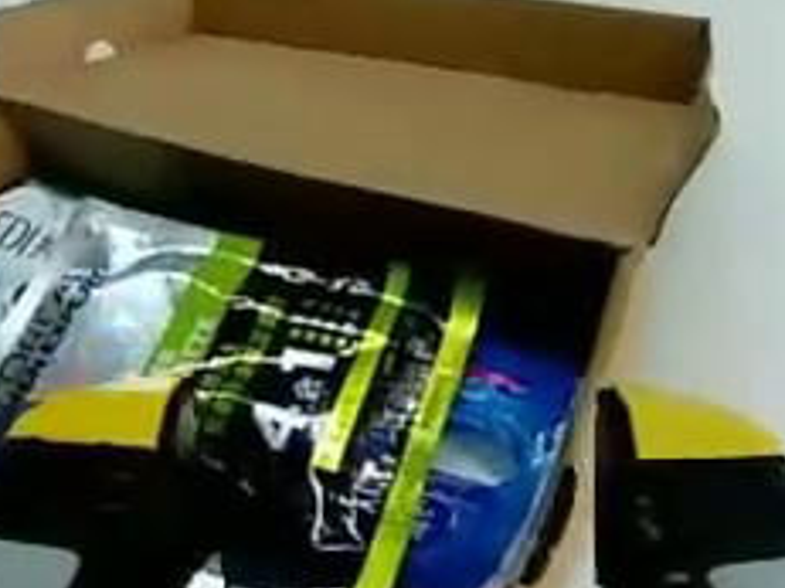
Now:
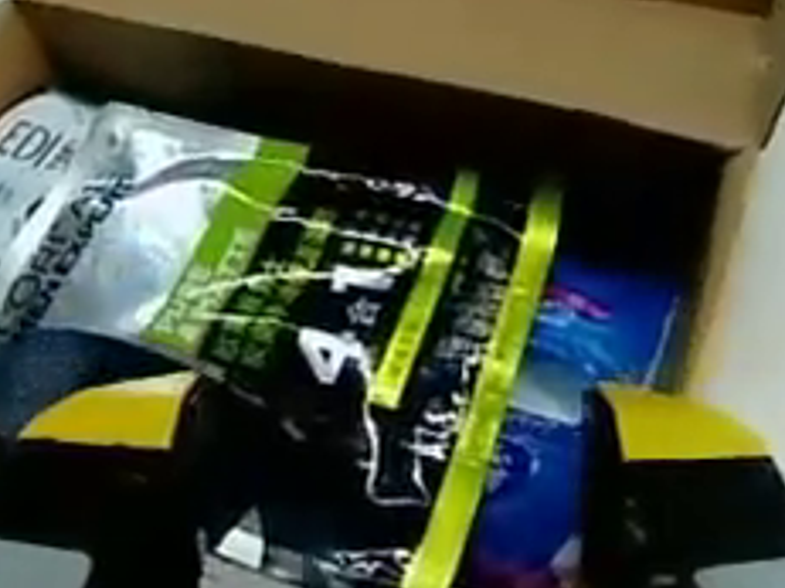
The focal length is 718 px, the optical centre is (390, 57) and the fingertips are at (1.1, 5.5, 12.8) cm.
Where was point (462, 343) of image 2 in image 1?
[392, 415]
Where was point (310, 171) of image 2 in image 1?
[263, 267]
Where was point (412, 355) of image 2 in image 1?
[350, 425]
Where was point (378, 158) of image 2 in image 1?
[323, 254]
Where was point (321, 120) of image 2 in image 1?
[273, 222]
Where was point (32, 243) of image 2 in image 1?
[18, 325]
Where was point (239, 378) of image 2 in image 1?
[203, 445]
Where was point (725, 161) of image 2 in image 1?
[618, 257]
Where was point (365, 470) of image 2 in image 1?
[310, 522]
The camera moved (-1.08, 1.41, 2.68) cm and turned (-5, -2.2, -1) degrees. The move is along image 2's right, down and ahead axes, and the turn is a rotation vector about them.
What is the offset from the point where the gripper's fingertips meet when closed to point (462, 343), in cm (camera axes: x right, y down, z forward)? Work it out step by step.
In image 1: (392, 415)
Lens distortion: too large to triangulate
Depth by eye ≈ 15.6 cm
Right of the camera ≈ 1.6 cm
Down from the camera ≈ 6.6 cm
Offset = (right, down, depth) - fingertips = (1.6, 6.6, 15.6) - (1.1, 5.5, 12.8) = (0.5, 1.1, 2.8) cm
Would closing now pinch that exact spot? no
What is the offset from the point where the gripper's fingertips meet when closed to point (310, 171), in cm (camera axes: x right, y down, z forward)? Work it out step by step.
In image 1: (263, 267)
Lens distortion: too large to triangulate
Depth by eye ≈ 20.6 cm
Right of the camera = (x - centre x) × depth / focal length = (310 - 390) × 20.6 / 718 = -2.3 cm
Down from the camera = (y - centre y) × depth / focal length = (171 - 57) × 20.6 / 718 = 3.3 cm
Offset = (right, down, depth) - fingertips = (-2.3, 3.3, 20.6) - (1.1, 5.5, 12.8) = (-3.4, -2.2, 7.8) cm
Would closing now pinch that exact spot? no
